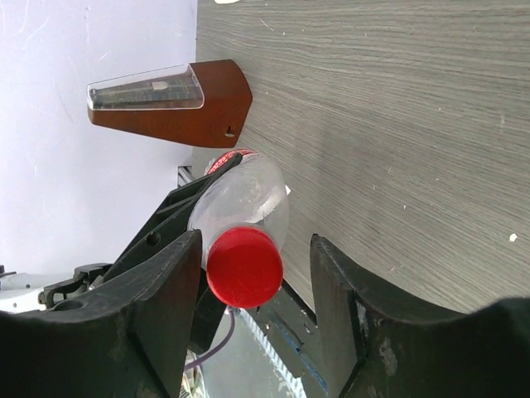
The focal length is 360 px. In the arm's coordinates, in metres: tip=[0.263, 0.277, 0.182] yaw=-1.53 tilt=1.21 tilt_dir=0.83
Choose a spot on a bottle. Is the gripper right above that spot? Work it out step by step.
Bottle: at (240, 211)
Where the gripper would land: (485, 208)
Gap right in the picture ~ -0.043 m
Gap up in the picture ~ 0.004 m
Picture right, in the arm's axes = (cos(yaw), sin(yaw)) = (cos(-1.53), sin(-1.53)) = (0.041, -0.999)
Picture up, in the arm's axes = (-sin(yaw), cos(yaw)) = (0.999, 0.041)
Move = gap right * picture right + gap up * picture up = -0.043 * (0.041, -0.999) + 0.004 * (0.999, 0.041) = (0.002, 0.043) m
Target = tip + move = (0.263, 0.277) + (0.002, 0.043) = (0.265, 0.320) m
Distance to move = sqrt(0.002**2 + 0.043**2) = 0.043 m
Lined up (within 0.02 m)? 0.043 >= 0.02, so no
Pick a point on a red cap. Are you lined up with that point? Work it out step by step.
Red cap: at (243, 264)
Where the gripper would land: (485, 208)
Gap right in the picture ~ 0.006 m, after correcting for the viewing angle (in raw pixels, the point is left of the landing spot)
Gap up in the picture ~ -0.007 m
Picture right, in the arm's axes = (cos(yaw), sin(yaw)) = (cos(-1.53), sin(-1.53)) = (0.041, -0.999)
Picture up, in the arm's axes = (-sin(yaw), cos(yaw)) = (0.999, 0.041)
Move = gap right * picture right + gap up * picture up = 0.006 * (0.041, -0.999) + (-0.007) * (0.999, 0.041) = (-0.007, -0.006) m
Target = tip + move = (0.263, 0.277) + (-0.007, -0.006) = (0.256, 0.271) m
Distance to move = sqrt((-0.007)**2 + (-0.006)**2) = 0.009 m
Lined up (within 0.02 m)? 0.009 < 0.02, so yes
